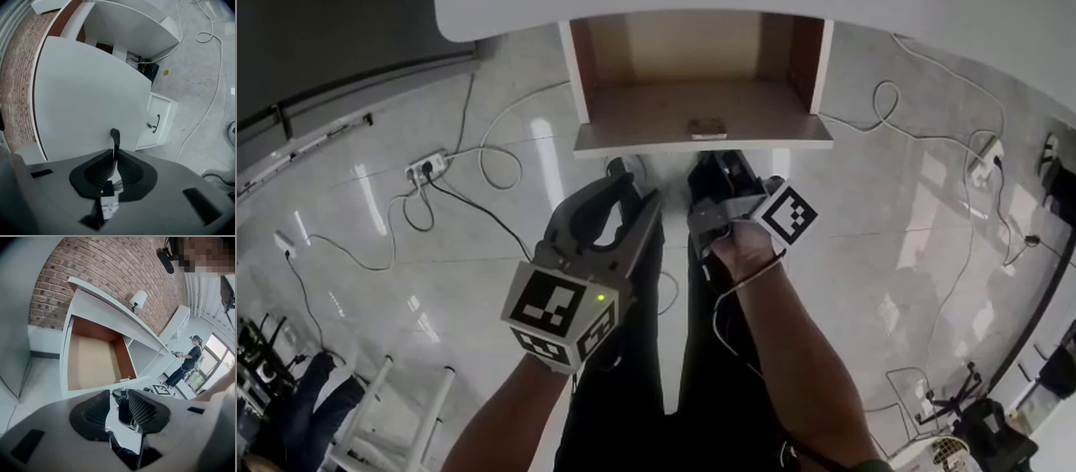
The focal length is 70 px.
Prompt: Quick one: pixel (131, 65) or the small white cabinet at (160, 124), which is farther out from the camera? Reply in plain English.
Response: The more distant is pixel (131, 65).

Prompt: How much more distant from the viewpoint is pixel (118, 53) than pixel (131, 158)? Round it. Reply in plain English.
Response: Pixel (118, 53) is 43 cm farther back.

Prompt: What distance separates pixel (126, 165) from the camera? Round it. Reply in plain English.
Response: It's about 8 cm away.

Prompt: Need depth of pixel (166, 134) from the camera. Round it. Reply in plain English.
Response: The camera is 46 cm from pixel (166, 134).

